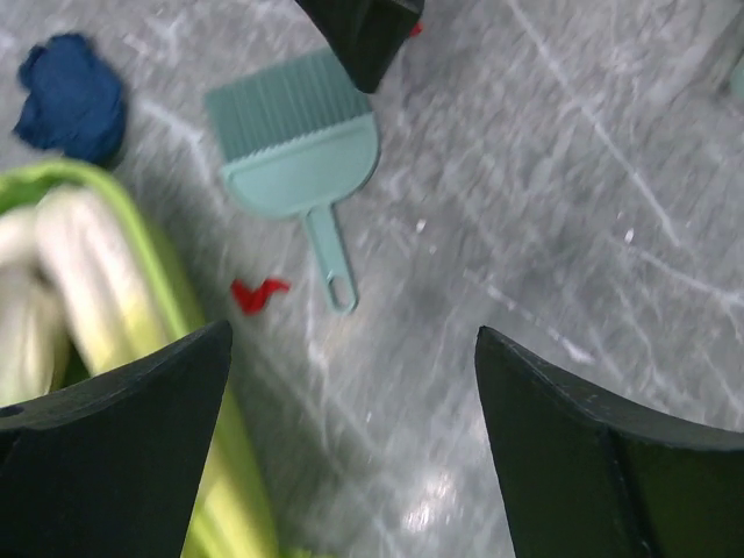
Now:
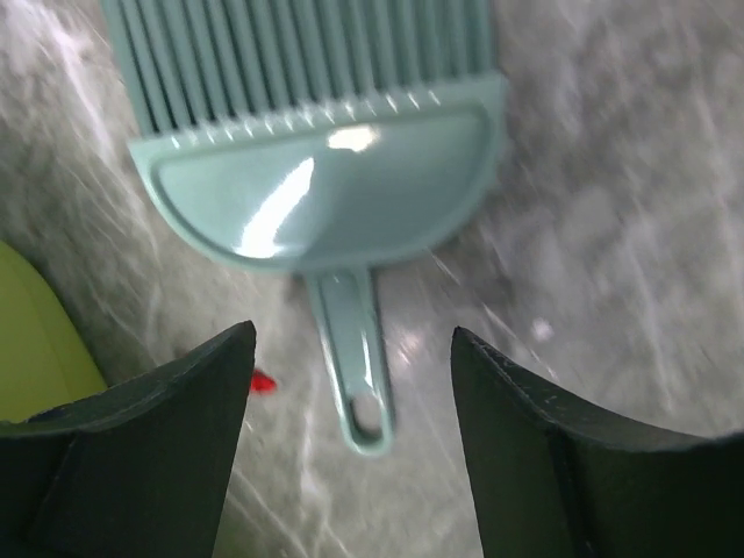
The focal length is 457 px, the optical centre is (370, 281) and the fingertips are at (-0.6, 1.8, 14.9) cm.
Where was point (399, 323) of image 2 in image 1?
[350, 235]
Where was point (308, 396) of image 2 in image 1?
[308, 292]
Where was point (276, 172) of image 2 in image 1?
[284, 170]
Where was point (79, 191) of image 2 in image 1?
[191, 200]
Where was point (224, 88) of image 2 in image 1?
[260, 139]
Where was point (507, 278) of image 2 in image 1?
[397, 201]
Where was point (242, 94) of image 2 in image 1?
[267, 138]
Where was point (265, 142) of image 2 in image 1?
[278, 158]
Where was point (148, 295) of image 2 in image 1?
[221, 248]
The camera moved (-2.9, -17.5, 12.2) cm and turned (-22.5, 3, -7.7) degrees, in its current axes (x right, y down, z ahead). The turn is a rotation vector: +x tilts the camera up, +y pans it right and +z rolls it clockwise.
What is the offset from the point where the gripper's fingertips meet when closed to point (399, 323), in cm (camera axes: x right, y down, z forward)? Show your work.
In image 1: (350, 235)
Lens distortion: small
With the camera's turn undone = (350, 235) rotated by (22.5, -3, 7.7) degrees = (342, 31)
Disparity in y = 31 - 323 = -292 px
Pixels from centre = 31 - 281 = -250 px
Depth = (focal length * move down - pixels from centre * move ahead) / disparity = (457 * (-17.5) - (-250) * 12.2) / (-292) = (-7997.5 - (-3050)) / (-292) = -4947.5 / (-292) = 16.9 cm
Right of the camera = (x - centre x) * depth / focal length = (399 - 370) * 16.9 / 457 = 1.1 cm
Down from the camera = (y - centre y) * depth / focal length = (323 - 281) * 16.9 / 457 = 1.6 cm
Offset = (right, down, depth) - fingertips = (1.1, 1.6, 16.9) - (-0.6, 1.8, 14.9) = (1.7, -0.2, 2.0) cm
Between the fingers? no
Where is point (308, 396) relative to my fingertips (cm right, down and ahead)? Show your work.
In image 1: (308, 292)
Lens distortion: small
With the camera's turn undone = (308, 292) rotated by (22.5, -3, 7.7) degrees = (289, 93)
Disparity in y = 93 - 396 = -303 px
Pixels from centre = 93 - 281 = -188 px
Depth = (focal length * move down - pixels from centre * move ahead) / disparity = (457 * (-17.5) - (-188) * 12.2) / (-303) = (-7997.5 - (-2293.6)) / (-303) = -5703.9 / (-303) = 18.8 cm
Right of the camera = (x - centre x) * depth / focal length = (308 - 370) * 18.8 / 457 = -2.6 cm
Down from the camera = (y - centre y) * depth / focal length = (396 - 281) * 18.8 / 457 = 4.7 cm
Offset = (right, down, depth) - fingertips = (-2.6, 4.7, 18.8) - (-0.6, 1.8, 14.9) = (-2.0, 2.9, 3.9) cm
Between the fingers? no
